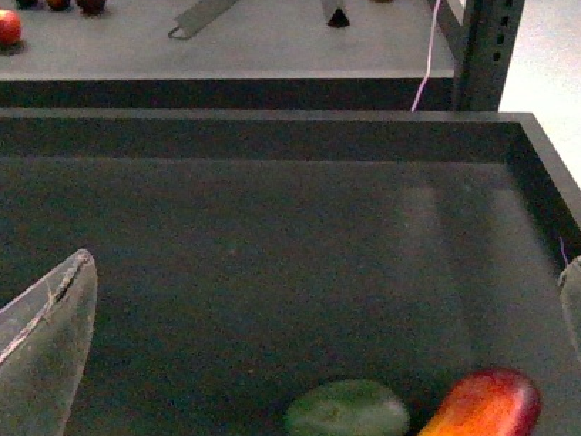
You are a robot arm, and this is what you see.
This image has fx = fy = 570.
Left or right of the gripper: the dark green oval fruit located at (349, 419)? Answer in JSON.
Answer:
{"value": "right"}
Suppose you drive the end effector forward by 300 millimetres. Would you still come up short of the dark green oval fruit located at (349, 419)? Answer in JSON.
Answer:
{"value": false}
